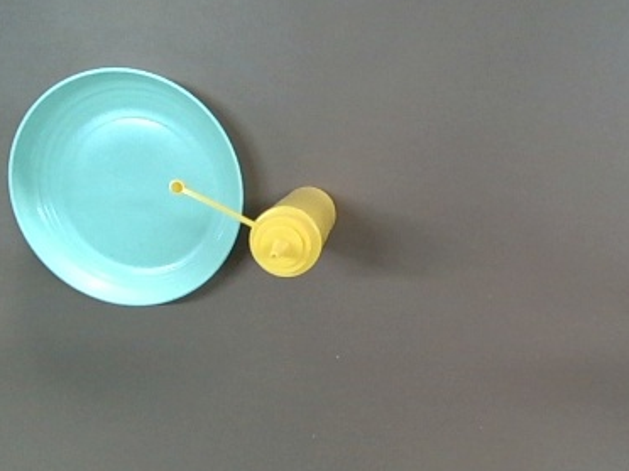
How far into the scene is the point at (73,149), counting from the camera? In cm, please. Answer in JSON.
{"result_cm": 59.2}
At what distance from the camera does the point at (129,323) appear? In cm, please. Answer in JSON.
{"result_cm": 62.2}
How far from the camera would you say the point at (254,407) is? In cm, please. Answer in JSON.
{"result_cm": 61.7}
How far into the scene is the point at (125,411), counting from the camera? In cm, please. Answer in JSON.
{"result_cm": 63.8}
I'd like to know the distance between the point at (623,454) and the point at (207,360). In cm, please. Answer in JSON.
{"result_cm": 39.8}
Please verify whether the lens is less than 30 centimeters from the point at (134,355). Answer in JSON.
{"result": false}
